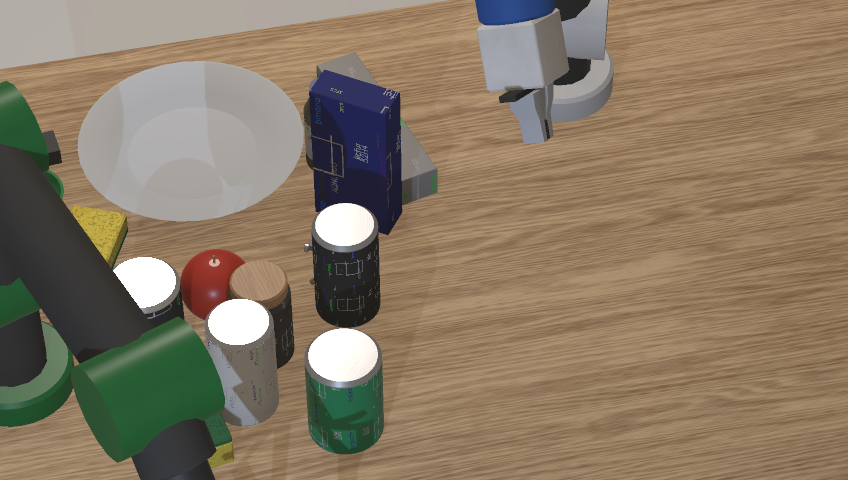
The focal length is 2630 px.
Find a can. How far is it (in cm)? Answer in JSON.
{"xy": [346, 265], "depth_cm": 258.7}
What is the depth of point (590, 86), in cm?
284.7
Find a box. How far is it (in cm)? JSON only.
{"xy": [356, 146], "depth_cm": 266.9}
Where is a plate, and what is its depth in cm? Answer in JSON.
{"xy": [190, 141], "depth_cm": 283.8}
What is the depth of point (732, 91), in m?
2.890
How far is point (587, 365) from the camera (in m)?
2.627
